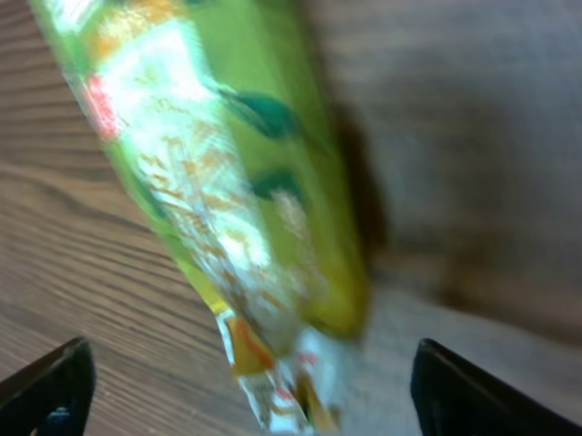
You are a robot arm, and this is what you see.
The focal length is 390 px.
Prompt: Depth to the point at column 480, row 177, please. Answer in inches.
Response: Maybe 4.3in.

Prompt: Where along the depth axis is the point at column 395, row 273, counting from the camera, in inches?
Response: Somewhere near 4.7in.

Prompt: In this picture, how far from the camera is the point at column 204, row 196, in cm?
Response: That's 9.6cm.

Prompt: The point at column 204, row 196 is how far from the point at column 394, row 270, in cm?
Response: Estimated: 6.1cm.

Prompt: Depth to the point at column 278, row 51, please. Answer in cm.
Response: Roughly 9.6cm.

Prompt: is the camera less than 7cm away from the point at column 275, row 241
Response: Nope

